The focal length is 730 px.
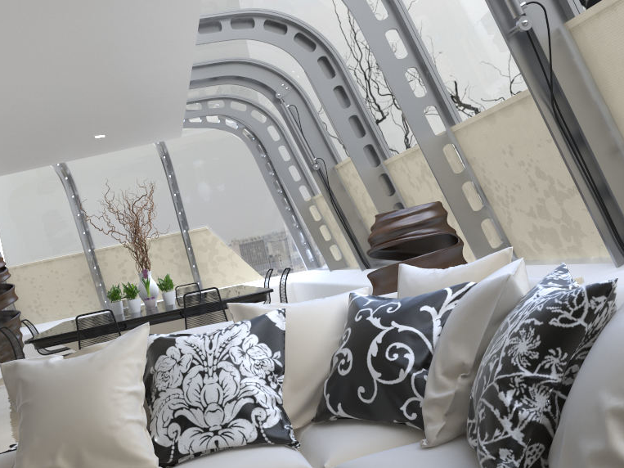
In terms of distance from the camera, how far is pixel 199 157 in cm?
1112

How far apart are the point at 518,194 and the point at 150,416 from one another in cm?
296

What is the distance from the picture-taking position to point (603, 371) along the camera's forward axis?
139cm

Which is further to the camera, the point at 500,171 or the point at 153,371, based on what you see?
the point at 500,171

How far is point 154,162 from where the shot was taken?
11.1m

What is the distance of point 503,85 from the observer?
172 inches

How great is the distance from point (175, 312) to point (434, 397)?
5.37 meters

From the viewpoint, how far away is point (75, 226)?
11.4 m

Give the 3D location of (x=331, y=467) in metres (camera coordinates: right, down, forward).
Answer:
(0.06, 0.71, 2.19)

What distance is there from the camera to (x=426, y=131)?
201 inches

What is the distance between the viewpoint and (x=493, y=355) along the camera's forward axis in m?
1.80

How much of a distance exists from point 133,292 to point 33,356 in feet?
13.3

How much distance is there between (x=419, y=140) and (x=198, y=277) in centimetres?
717

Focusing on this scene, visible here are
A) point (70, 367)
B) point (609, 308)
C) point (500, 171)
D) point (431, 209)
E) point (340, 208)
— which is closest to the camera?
point (609, 308)

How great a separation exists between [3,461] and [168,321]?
13.8 ft

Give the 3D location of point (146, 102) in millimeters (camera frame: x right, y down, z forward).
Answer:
(-1711, -1358, 7504)

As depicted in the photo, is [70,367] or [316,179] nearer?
[70,367]

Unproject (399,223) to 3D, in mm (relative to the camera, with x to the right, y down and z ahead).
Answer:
(499, -58, 4161)

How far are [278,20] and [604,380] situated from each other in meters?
5.64

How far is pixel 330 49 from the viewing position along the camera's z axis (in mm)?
6528

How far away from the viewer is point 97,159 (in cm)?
1097

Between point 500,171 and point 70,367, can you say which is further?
point 500,171

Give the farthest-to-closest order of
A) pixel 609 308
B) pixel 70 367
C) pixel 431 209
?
1. pixel 431 209
2. pixel 70 367
3. pixel 609 308
